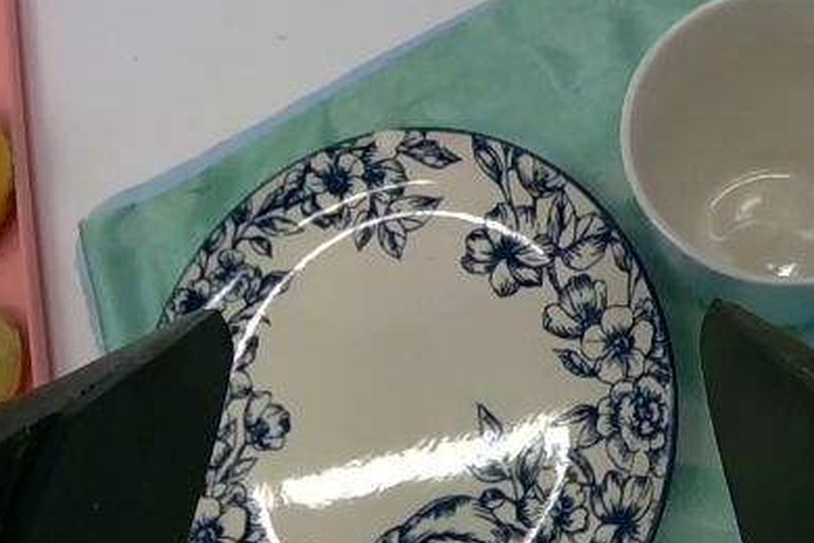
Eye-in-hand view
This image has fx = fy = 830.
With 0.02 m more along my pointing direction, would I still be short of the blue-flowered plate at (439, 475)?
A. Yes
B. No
A
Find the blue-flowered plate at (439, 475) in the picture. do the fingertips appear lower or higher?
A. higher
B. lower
A
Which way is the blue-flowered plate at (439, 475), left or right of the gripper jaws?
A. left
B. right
A
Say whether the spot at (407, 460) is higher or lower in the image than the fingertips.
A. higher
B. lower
B
